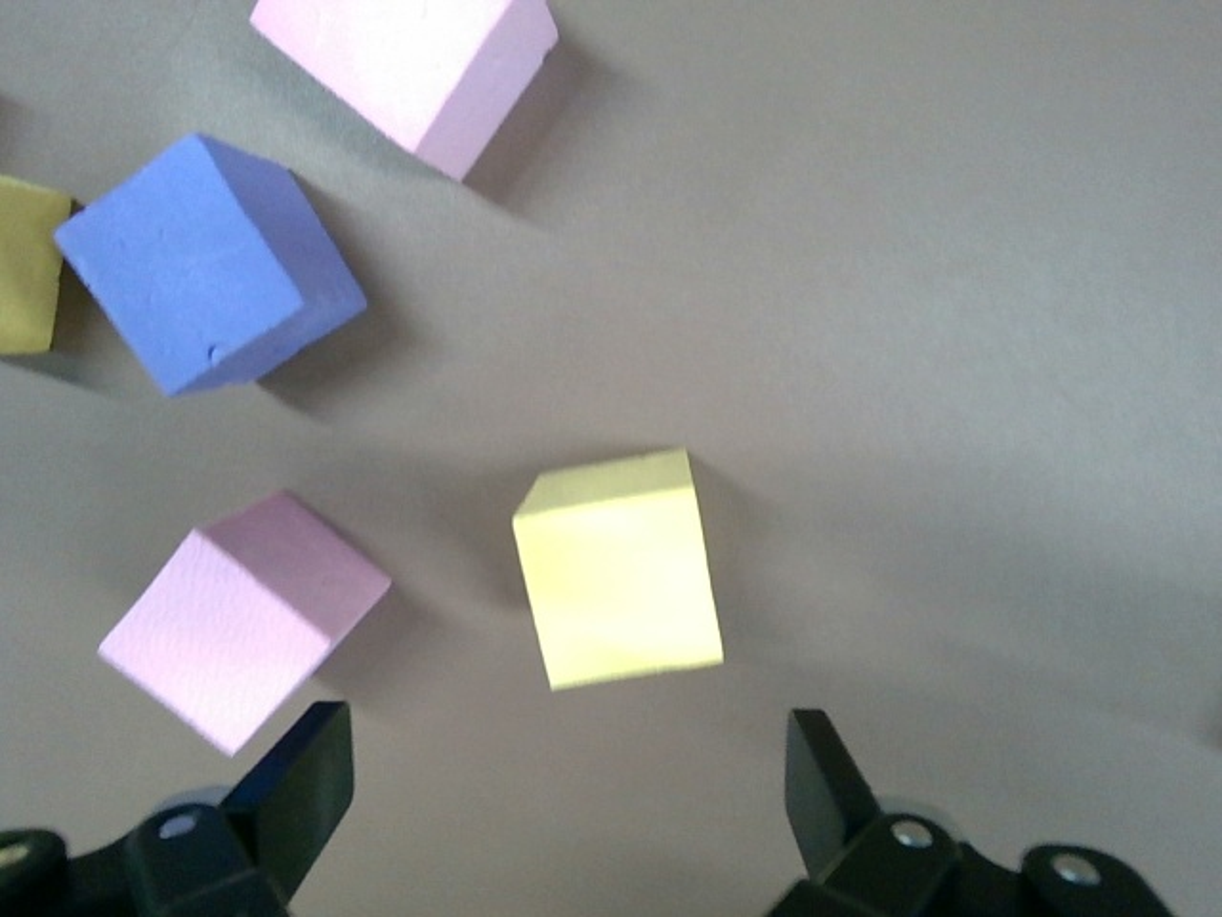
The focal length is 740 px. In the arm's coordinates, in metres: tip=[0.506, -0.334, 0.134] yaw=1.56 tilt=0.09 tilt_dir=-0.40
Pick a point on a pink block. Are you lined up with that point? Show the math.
Pink block: pixel (260, 593)
Going straight down, the gripper lands at: (593, 618)
Gap right in the picture ≈ -0.111 m
Gap up in the picture ≈ 0.008 m
Picture right, in the arm's axes = (cos(yaw), sin(yaw)) = (cos(1.56), sin(1.56)) = (0.011, 1.000)
Picture up, in the arm's axes = (-sin(yaw), cos(yaw)) = (-1.000, 0.011)
Move = gap right × picture right + gap up × picture up = -0.111 × (0.011, 1.000) + 0.008 × (-1.000, 0.011) = (-0.009, -0.111) m
New position = tip + move = (0.506, -0.334) + (-0.009, -0.111) = (0.497, -0.445) m
Length of the move = √((-0.009)² + (-0.111)²) = 0.111 m
Lined up (within 0.02 m)? 0.111 ≥ 0.02, so no
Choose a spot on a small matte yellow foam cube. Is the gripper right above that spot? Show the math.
Small matte yellow foam cube: pixel (608, 535)
Going straight down, the gripper lands at: (593, 618)
Gap right in the picture ≈ 0.006 m
Gap up in the picture ≈ 0.028 m
Picture right, in the arm's axes = (cos(yaw), sin(yaw)) = (cos(1.56), sin(1.56)) = (0.011, 1.000)
Picture up, in the arm's axes = (-sin(yaw), cos(yaw)) = (-1.000, 0.011)
Move = gap right × picture right + gap up × picture up = 0.006 × (0.011, 1.000) + 0.028 × (-1.000, 0.011) = (-0.028, 0.006) m
New position = tip + move = (0.506, -0.334) + (-0.028, 0.006) = (0.478, -0.328) m
Length of the move = √((-0.028)² + 0.006²) = 0.029 m
Lined up (within 0.02 m)? 0.029 ≥ 0.02, so no
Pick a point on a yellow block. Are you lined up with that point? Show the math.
Yellow block: pixel (31, 211)
Going straight down, the gripper lands at: (593, 618)
Gap right in the picture ≈ -0.206 m
Gap up in the picture ≈ 0.140 m
Picture right, in the arm's axes = (cos(yaw), sin(yaw)) = (cos(1.56), sin(1.56)) = (0.011, 1.000)
Picture up, in the arm's axes = (-sin(yaw), cos(yaw)) = (-1.000, 0.011)
Move = gap right × picture right + gap up × picture up = -0.206 × (0.011, 1.000) + 0.140 × (-1.000, 0.011) = (-0.142, -0.204) m
New position = tip + move = (0.506, -0.334) + (-0.142, -0.204) = (0.364, -0.538) m
Length of the move = √((-0.142)² + (-0.204)²) = 0.249 m
Lined up (within 0.02 m)? 0.249 ≥ 0.02, so no
